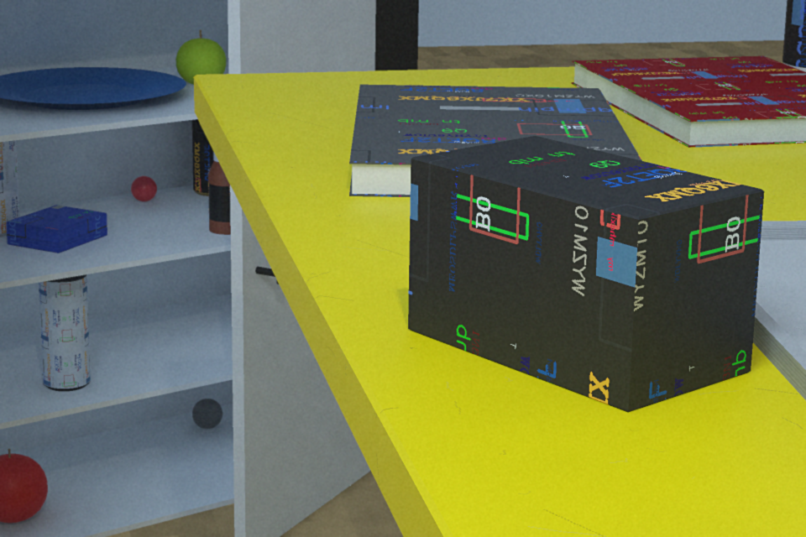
How far from the box located at 585,268 is the spot at 443,93? Round it.
0.50 m
How far from the spot at 567,318 is the spot at 337,406? Round it.
1.44 m
How far from the spot at 214,504 is the spot at 520,127? Round it.
1.14 m
How far from the spot at 709,101 is the spot at 299,355? Round it.
0.92 m
What's the camera depth reading for the spot at 299,355? Round it.
1.96 m
Say the depth of the box located at 585,268. Round it.
0.63 m
